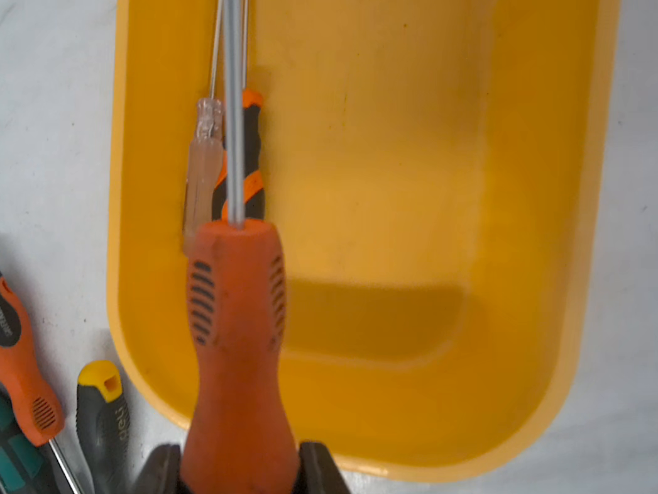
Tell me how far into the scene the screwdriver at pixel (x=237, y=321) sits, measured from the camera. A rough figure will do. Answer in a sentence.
The screwdriver at pixel (x=237, y=321) sits about 8 centimeters away.

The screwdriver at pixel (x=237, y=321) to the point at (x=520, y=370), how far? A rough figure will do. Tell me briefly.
Close to 13 centimeters.

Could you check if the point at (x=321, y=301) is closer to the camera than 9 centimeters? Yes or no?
no

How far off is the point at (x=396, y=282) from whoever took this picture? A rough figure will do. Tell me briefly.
Looks like 21 centimeters.

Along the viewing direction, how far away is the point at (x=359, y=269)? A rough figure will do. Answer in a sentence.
It's 21 centimeters away.

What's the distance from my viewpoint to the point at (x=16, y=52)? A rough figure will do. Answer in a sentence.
The camera is 21 centimeters from the point at (x=16, y=52).

